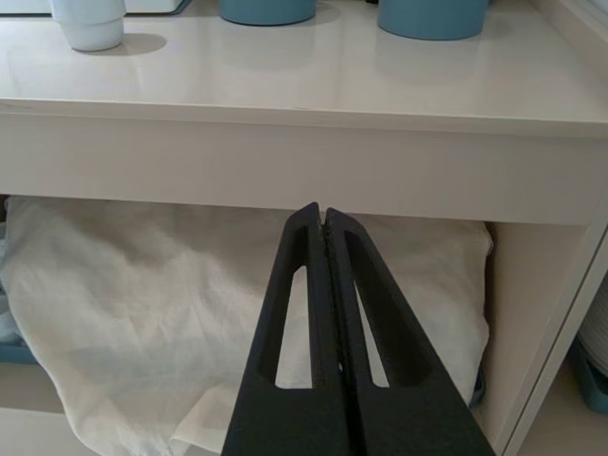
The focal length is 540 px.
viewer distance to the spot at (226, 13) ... 66 cm
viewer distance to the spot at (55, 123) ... 49 cm
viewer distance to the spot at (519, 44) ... 59 cm
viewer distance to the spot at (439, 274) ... 76 cm
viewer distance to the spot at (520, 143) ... 47 cm
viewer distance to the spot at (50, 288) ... 79 cm
